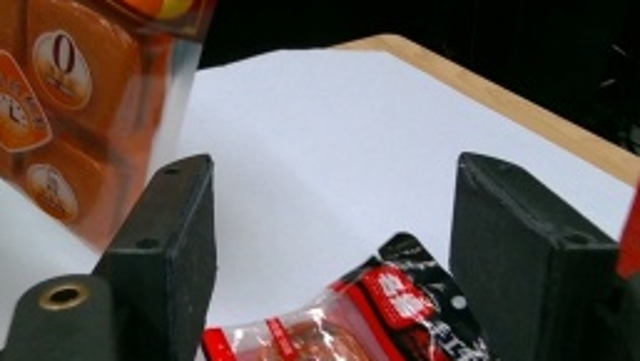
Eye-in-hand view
Guess how far the spot at pixel (207, 75) is from the lens.
59.3 centimeters

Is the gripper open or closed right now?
The gripper is open.

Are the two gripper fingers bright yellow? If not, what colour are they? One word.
Black

Give an estimate of the distance between the spot at pixel (598, 60) and the spot at (327, 357).
153.0 centimeters

Estimate the distance from the camera to the spot at (327, 357).
28.5 centimeters

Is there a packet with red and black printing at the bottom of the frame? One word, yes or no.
Yes

Quick one: depth of the spot at pixel (302, 105)?
54.1 centimeters

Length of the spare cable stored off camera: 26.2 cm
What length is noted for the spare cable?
The spare cable is noted as 26.2 cm long.

